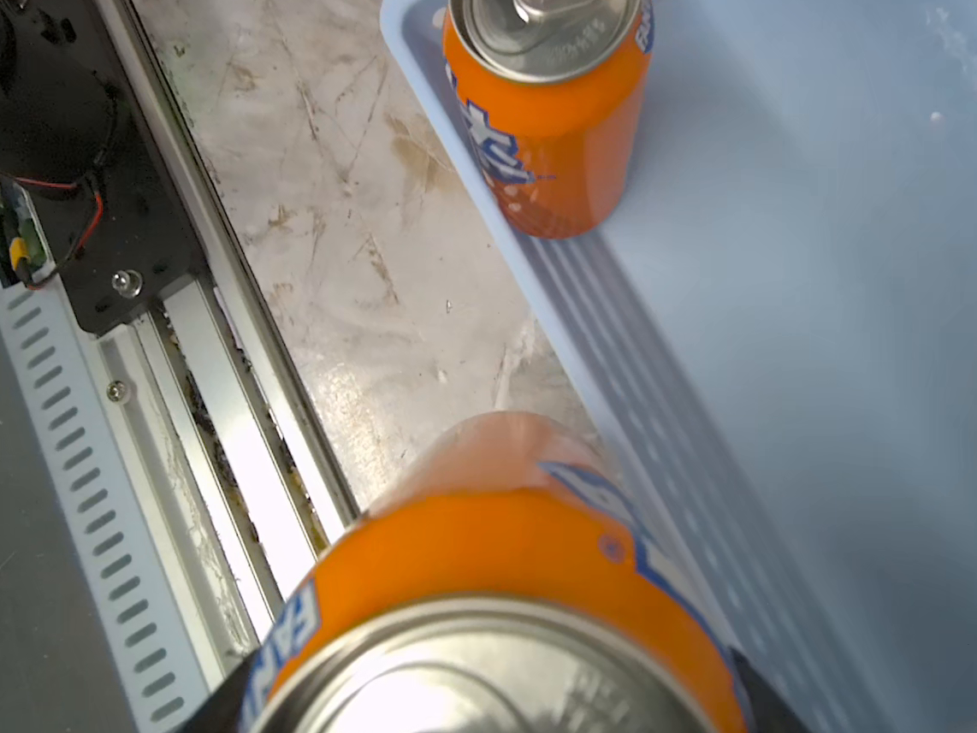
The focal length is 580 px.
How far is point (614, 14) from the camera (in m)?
0.159
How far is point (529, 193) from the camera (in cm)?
21.0
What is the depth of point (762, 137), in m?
0.260
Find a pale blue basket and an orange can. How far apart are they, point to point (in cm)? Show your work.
Pale blue basket: at (938, 312), depth ≈ 23.9 cm
Orange can: at (550, 26), depth ≈ 16.1 cm
Difference in the image plane ≈ 18.2 cm
Depth difference = 23.9 − 16.1 = 7.8 cm
Straight-line distance = √(difference in the image plane² + depth difference²) = √(18.2² + 7.8²) = 19.8 cm
